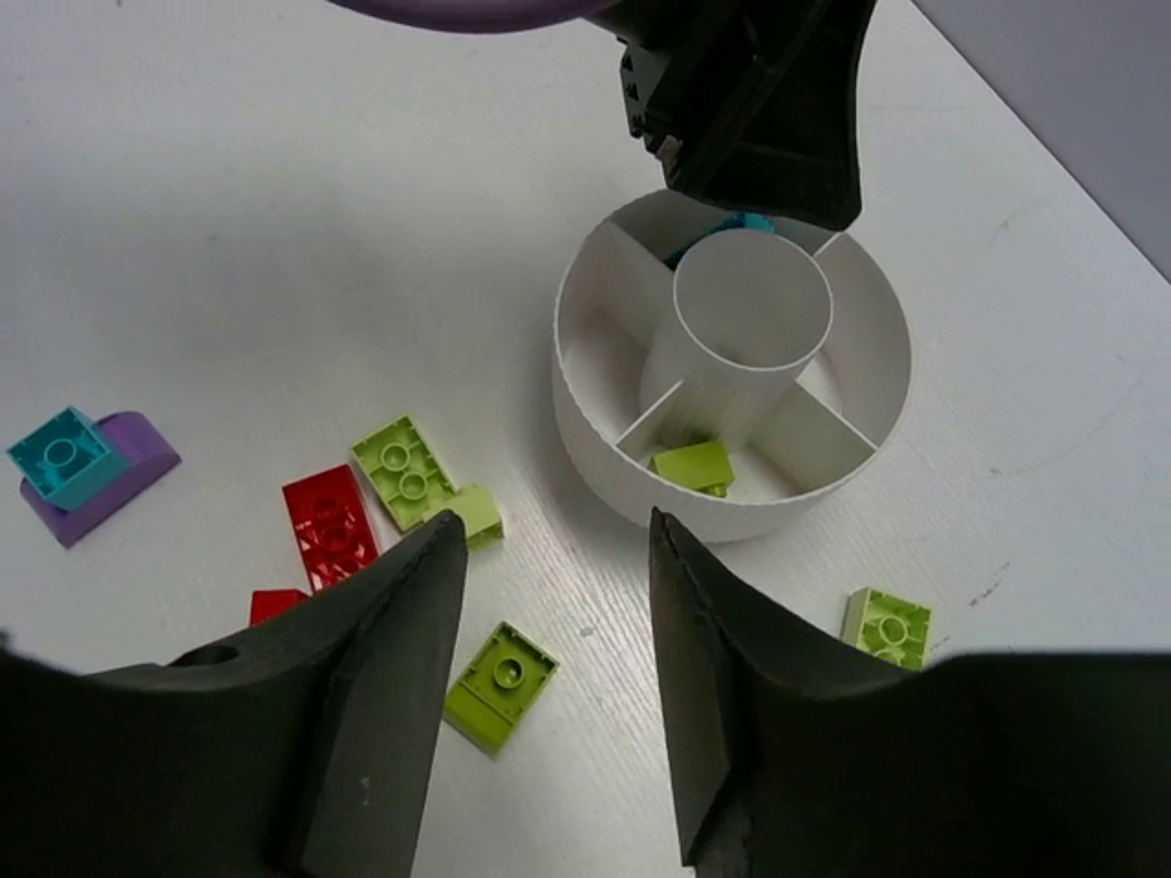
Between the red studded plastic brick located at (335, 538) and the white divided dish located at (771, 346), the distance is 8.5 inches.
Edge to edge, the lime green lego located at (489, 699) spans 1.2 inches.
Taking its longest dimension, the lime green lego located at (489, 699) measures about 1.9 inches.
